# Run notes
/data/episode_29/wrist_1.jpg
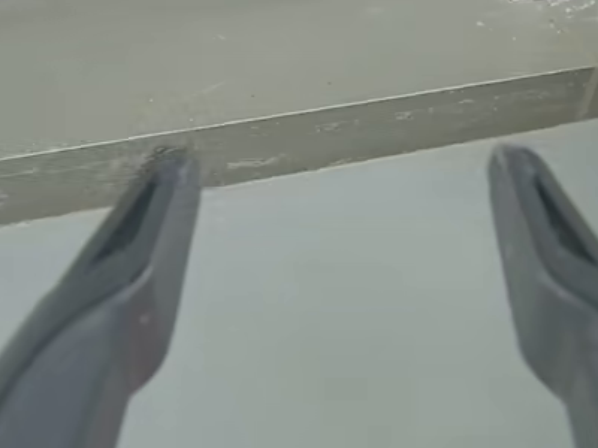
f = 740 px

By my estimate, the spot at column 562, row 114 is 70 centimetres from the camera.
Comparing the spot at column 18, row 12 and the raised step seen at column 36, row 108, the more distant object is the spot at column 18, row 12.
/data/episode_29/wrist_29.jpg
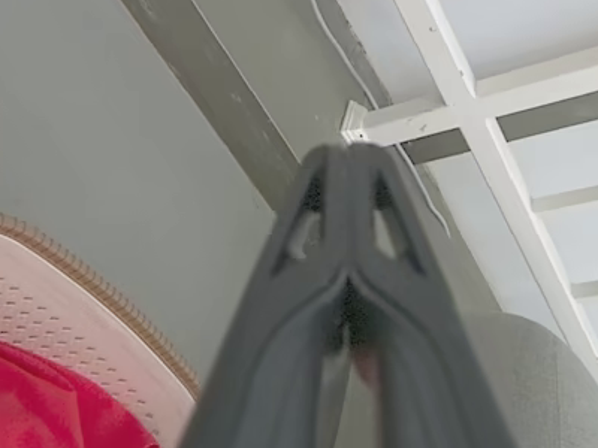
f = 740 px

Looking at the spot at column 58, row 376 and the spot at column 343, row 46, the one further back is the spot at column 343, row 46.
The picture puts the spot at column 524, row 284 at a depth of 138 centimetres.
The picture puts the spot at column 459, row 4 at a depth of 104 centimetres.
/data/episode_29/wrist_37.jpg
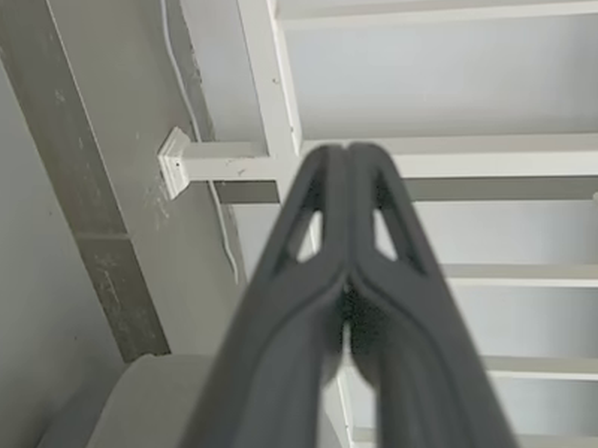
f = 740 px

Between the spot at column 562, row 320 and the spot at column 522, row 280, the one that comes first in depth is the spot at column 522, row 280.
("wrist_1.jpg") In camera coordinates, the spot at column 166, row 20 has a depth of 71 centimetres.
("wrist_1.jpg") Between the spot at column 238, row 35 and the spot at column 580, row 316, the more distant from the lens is the spot at column 238, row 35.
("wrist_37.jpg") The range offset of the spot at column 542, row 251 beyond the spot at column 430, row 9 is 39 centimetres.
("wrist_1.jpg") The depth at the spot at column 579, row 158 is 69 centimetres.
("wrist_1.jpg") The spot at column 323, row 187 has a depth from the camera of 67 centimetres.
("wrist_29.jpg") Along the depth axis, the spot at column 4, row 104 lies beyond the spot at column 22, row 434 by 15 centimetres.
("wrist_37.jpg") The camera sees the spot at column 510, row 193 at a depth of 111 centimetres.
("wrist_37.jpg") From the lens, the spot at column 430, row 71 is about 107 centimetres away.
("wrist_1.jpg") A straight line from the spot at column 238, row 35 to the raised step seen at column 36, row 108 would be 20 centimetres long.
